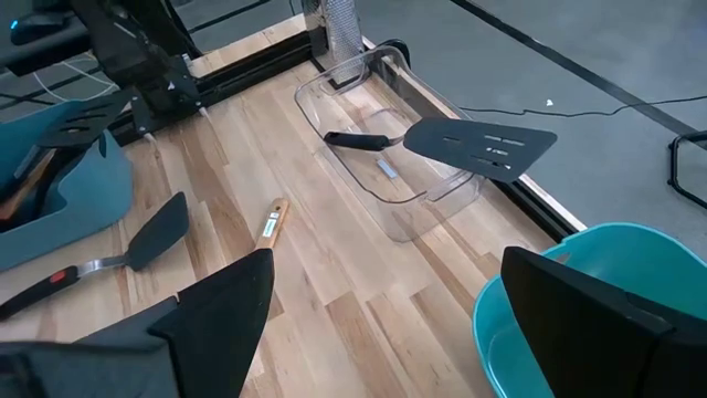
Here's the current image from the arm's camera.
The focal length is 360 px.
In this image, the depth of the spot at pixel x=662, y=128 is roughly 60.9 in.
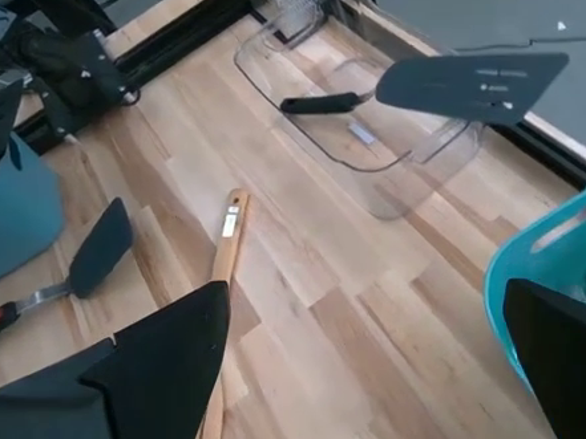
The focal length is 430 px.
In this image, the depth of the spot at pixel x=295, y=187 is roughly 19.9 in.
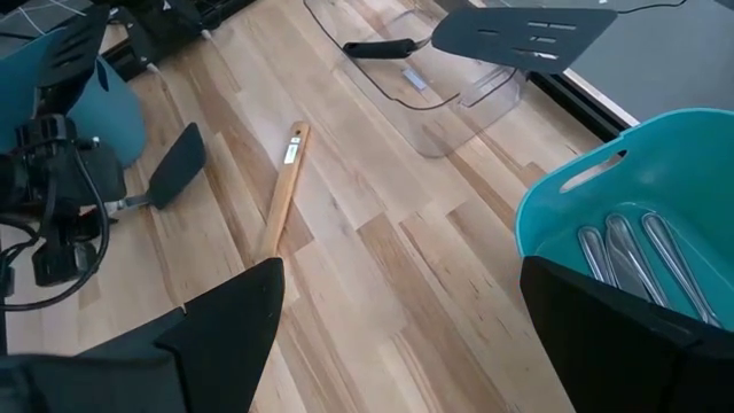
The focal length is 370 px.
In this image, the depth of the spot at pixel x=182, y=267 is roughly 17.9 in.
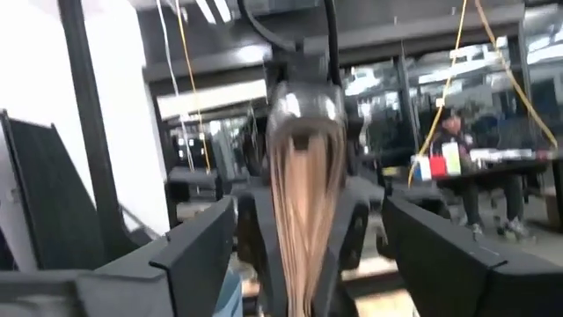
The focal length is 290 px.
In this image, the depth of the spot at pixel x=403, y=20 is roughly 137.1 in.
